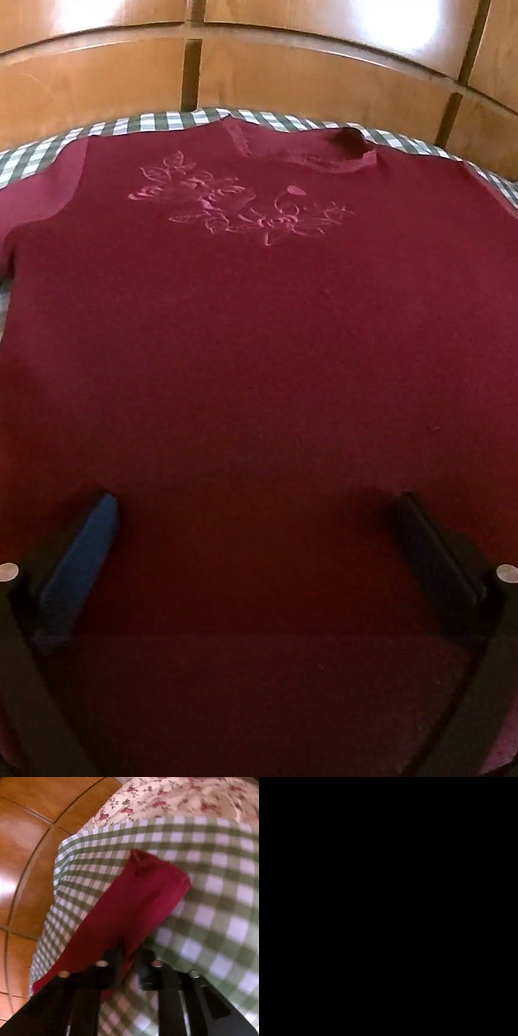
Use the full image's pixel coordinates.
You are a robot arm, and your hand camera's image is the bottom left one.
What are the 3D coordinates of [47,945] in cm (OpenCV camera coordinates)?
(-22.7, 10.4, 27.0)

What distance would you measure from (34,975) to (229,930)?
51.7cm

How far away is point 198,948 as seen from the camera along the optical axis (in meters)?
0.092

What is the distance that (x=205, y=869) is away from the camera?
10.7 cm

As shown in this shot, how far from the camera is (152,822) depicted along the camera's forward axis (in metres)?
0.175

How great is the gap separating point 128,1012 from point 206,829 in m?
0.256

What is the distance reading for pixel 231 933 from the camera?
0.076 m

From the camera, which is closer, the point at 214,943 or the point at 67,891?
the point at 214,943

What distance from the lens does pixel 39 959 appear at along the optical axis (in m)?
0.280

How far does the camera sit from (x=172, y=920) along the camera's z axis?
0.117 m

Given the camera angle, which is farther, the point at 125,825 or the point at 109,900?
the point at 125,825

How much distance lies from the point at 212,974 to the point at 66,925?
10.54 inches

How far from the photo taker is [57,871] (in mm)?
298

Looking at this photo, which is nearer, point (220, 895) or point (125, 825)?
point (220, 895)

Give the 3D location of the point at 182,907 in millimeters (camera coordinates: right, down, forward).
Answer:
(53, 0, 115)

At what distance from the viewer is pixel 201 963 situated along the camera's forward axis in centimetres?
8.6

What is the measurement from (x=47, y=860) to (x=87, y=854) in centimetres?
19.6

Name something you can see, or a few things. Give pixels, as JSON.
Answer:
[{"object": "floral bedding", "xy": [187, 798]}]
